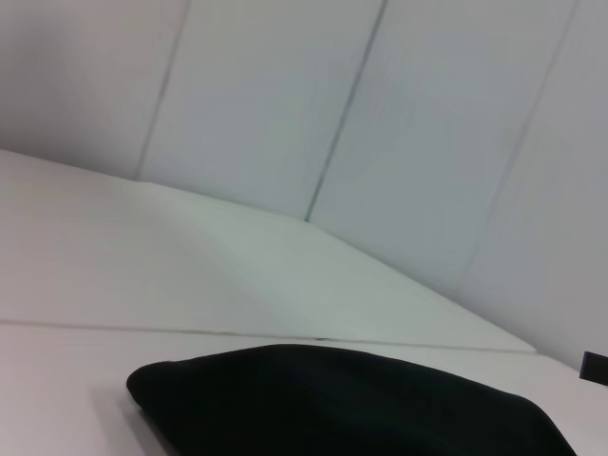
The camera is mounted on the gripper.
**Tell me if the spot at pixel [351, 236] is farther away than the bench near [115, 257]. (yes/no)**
Yes

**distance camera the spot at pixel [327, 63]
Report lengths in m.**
~1.134 m

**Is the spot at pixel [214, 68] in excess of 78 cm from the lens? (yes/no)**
Yes

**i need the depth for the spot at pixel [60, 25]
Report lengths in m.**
~0.841 m

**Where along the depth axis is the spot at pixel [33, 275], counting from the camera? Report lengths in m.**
~0.446 m

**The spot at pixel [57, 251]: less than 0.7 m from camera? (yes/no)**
Yes

